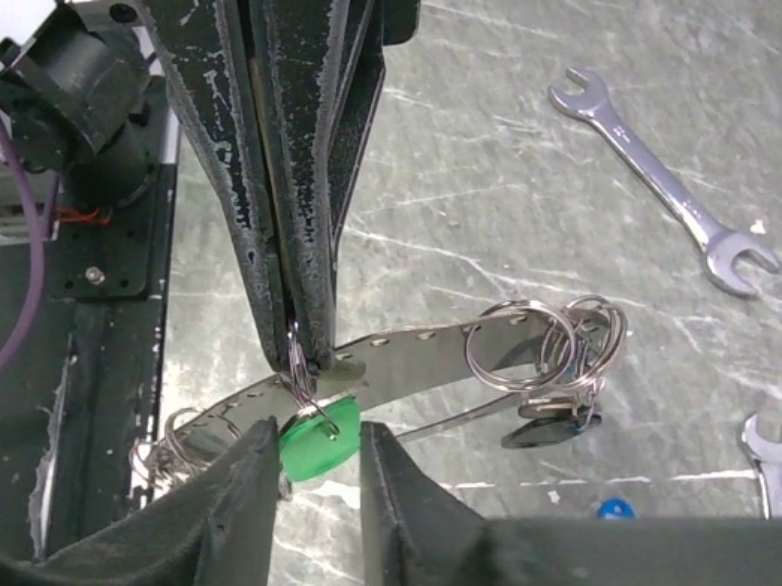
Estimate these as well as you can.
The side offset from the fingertips to the silver spanner at column 722, row 242 works out to 276 mm to the right.
Measured at the fingertips, my distance to the green-tagged key is 7 mm.
Looking through the camera, the silver spanner at column 722, row 242 is about 463 mm away.
